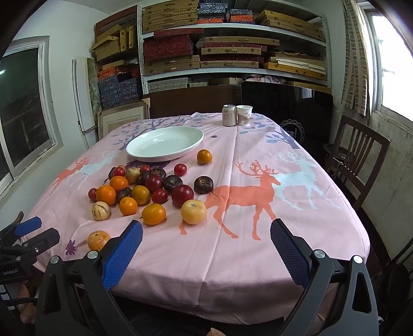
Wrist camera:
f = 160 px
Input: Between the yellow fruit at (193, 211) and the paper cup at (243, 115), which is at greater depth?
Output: paper cup
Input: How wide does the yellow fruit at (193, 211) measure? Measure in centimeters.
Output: 4.0
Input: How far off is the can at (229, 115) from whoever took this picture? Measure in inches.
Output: 25.3
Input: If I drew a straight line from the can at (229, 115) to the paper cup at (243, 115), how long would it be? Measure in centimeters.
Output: 6.3
